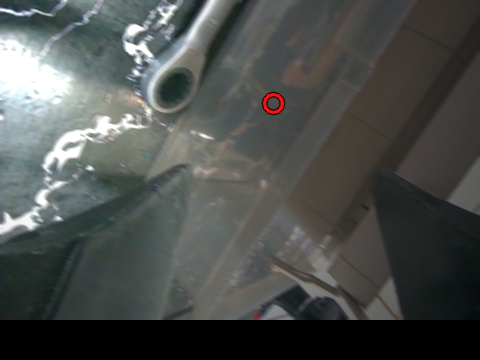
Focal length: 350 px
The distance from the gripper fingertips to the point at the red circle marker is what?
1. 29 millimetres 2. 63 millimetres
2
